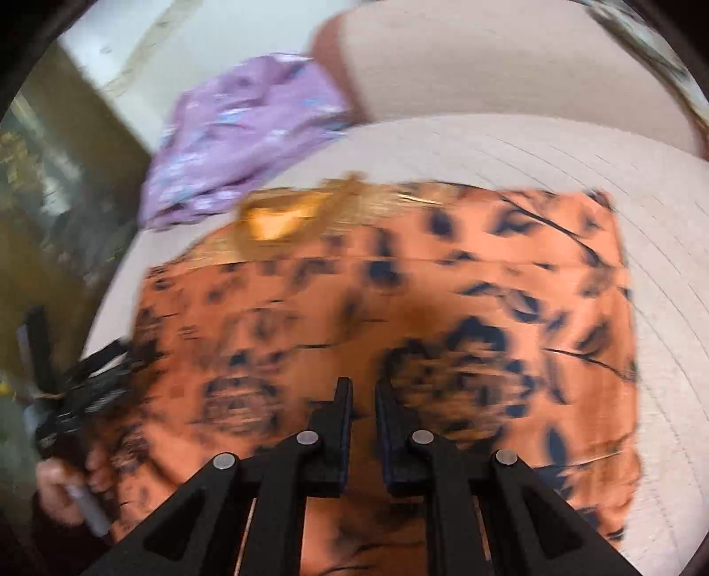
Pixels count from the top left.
point (x=326, y=112) depth value (cm): 31.3
point (x=581, y=390) depth value (cm): 8.5
point (x=566, y=355) depth value (cm): 9.4
point (x=431, y=200) depth value (cm): 14.9
point (x=247, y=125) depth value (cm): 31.4
